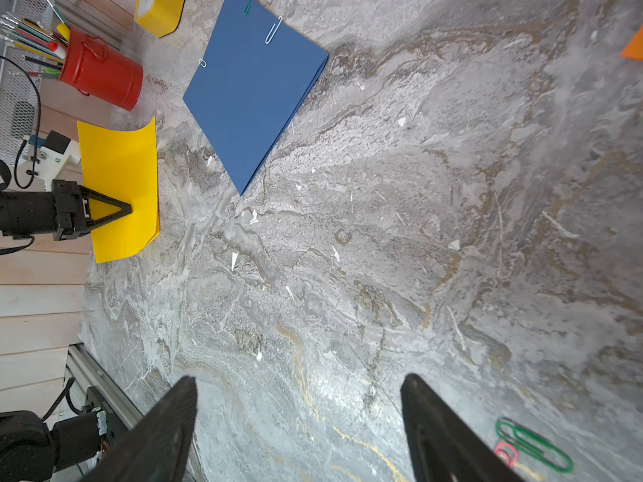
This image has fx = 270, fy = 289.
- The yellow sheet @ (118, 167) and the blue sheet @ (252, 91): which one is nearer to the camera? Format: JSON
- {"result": "blue sheet"}
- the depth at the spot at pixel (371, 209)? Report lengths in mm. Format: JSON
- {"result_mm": 188}
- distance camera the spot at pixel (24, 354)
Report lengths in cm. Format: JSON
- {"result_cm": 54.8}
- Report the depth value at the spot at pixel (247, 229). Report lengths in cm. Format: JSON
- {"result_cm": 25.8}
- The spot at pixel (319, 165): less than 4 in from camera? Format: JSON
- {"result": false}
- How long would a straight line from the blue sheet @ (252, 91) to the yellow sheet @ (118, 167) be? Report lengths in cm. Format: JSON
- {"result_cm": 26.8}
